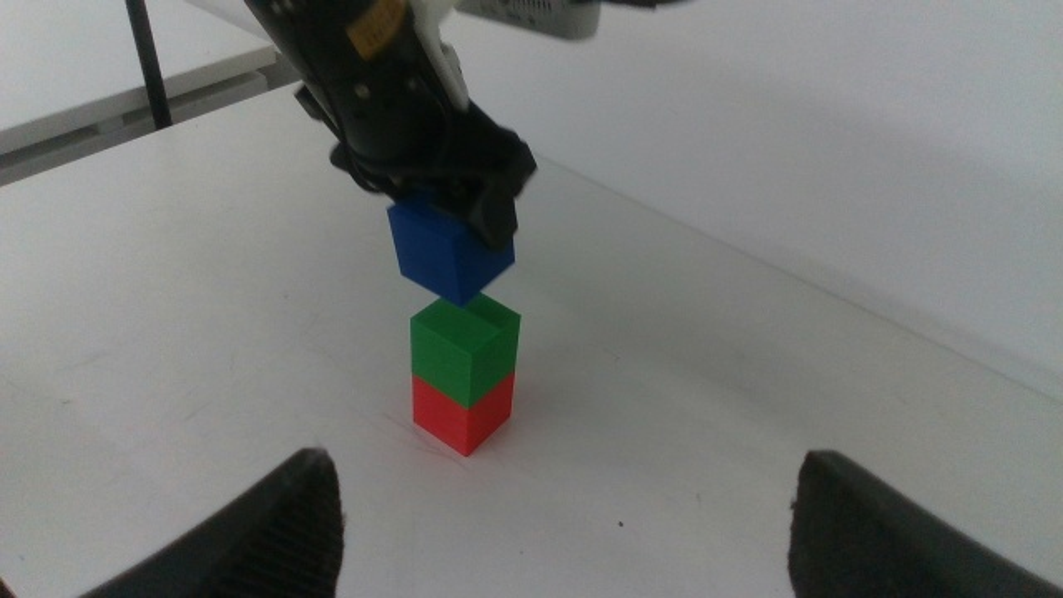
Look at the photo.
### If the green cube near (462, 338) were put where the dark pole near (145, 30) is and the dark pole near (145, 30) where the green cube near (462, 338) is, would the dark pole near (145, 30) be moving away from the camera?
no

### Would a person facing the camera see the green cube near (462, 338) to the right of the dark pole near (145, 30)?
no

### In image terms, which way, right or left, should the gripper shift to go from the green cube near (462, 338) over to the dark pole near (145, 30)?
left

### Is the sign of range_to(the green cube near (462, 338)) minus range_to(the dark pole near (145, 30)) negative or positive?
negative

